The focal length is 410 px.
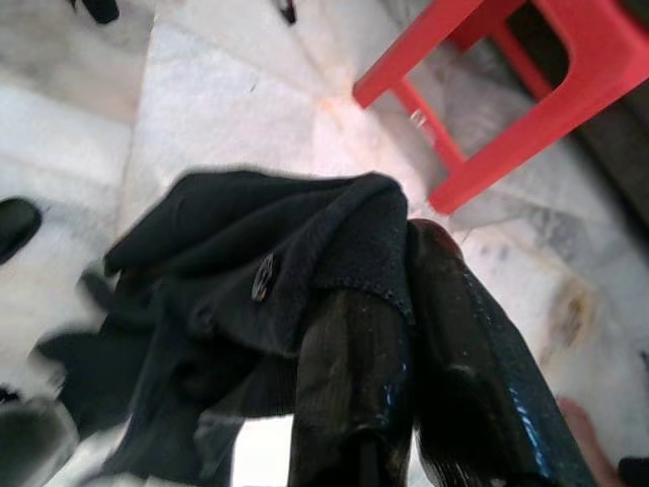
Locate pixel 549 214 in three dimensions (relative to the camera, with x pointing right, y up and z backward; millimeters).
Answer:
(515, 49, -957)

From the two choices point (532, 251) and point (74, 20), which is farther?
point (532, 251)

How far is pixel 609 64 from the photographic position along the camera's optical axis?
0.502 metres

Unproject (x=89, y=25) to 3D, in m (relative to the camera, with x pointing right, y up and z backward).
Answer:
(-0.416, 0.367, -0.723)

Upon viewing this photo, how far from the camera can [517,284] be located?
89.3 centimetres

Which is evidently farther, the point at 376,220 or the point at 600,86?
the point at 600,86

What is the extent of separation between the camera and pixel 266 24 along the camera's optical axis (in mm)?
839

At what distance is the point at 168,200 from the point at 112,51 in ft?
2.224

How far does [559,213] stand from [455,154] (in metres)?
0.386

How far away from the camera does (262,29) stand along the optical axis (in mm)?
834

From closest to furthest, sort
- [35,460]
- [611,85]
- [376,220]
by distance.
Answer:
1. [376,220]
2. [35,460]
3. [611,85]

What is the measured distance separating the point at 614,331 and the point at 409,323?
1.114 metres

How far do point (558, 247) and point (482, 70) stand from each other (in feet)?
1.472

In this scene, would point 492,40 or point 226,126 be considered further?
point 492,40

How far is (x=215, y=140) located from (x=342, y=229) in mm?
719

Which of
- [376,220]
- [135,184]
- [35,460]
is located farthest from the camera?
[135,184]

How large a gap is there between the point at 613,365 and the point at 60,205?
1146 mm

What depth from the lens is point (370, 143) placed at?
0.850m

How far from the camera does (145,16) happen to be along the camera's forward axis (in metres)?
0.760

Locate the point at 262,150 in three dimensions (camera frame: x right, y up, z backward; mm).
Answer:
(-121, 159, -771)

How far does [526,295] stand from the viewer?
0.895 meters

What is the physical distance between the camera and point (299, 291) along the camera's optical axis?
7.2cm

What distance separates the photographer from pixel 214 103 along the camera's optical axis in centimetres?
76.2
